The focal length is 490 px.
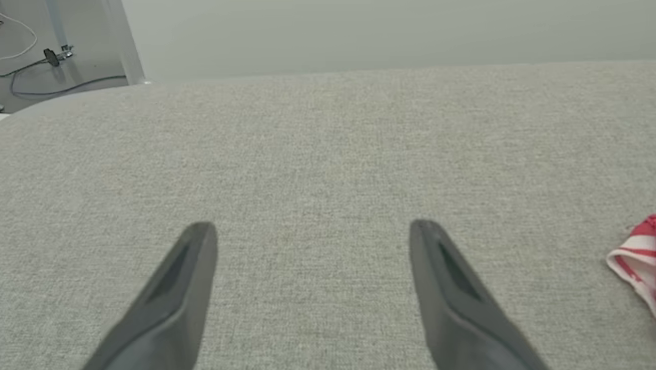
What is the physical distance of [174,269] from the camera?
0.088m

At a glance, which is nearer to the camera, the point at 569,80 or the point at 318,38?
the point at 569,80

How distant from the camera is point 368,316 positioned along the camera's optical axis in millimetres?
203

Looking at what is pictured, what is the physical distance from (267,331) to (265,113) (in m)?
0.188

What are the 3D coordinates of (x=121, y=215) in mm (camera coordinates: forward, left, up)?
(268, 117, -17)

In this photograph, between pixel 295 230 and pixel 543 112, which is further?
pixel 543 112

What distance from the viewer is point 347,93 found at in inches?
14.52

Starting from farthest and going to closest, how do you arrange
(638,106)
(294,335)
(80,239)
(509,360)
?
(638,106)
(80,239)
(294,335)
(509,360)

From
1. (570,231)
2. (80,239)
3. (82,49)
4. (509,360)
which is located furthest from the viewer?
(82,49)

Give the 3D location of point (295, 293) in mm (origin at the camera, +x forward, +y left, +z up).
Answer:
(215, 14, -48)

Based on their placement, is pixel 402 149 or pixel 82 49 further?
pixel 82 49

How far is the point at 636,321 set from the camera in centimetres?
19.3

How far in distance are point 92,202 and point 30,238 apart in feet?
0.128

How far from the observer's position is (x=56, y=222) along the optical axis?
0.881 ft

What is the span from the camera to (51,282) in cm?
23.2

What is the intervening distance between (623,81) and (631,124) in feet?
0.241

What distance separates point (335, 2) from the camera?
60.3cm

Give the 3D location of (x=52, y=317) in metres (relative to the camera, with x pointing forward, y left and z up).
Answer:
(0.215, 0.128, -0.062)

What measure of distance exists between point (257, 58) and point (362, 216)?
466 millimetres

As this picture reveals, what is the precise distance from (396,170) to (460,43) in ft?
1.308

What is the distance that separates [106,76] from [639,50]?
4.165 ft

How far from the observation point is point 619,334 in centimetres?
19.0

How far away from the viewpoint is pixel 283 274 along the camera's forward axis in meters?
0.223
